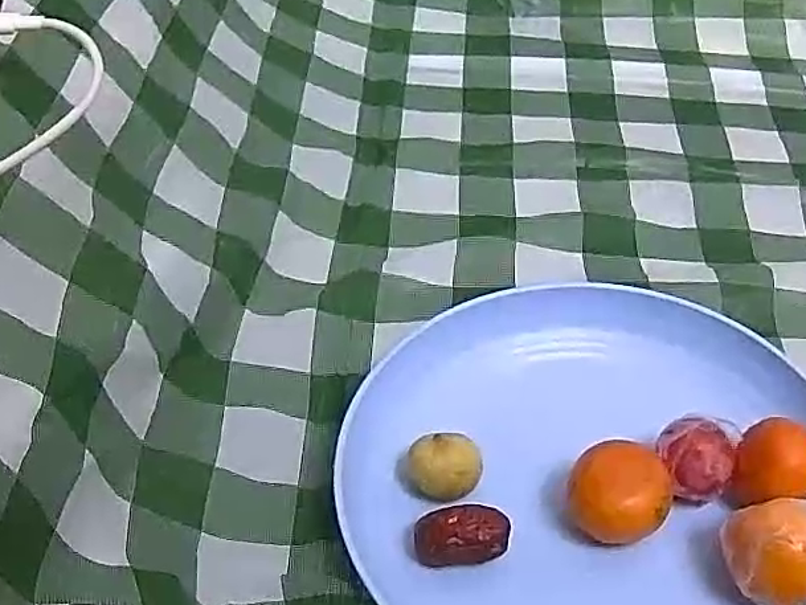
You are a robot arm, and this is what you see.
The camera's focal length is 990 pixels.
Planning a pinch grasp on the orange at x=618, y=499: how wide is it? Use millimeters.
38 millimeters.
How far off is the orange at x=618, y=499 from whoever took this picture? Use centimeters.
33.7 centimeters.
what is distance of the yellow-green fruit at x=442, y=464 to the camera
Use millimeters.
353 millimeters.
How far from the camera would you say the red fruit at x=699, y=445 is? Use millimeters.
351 millimeters.
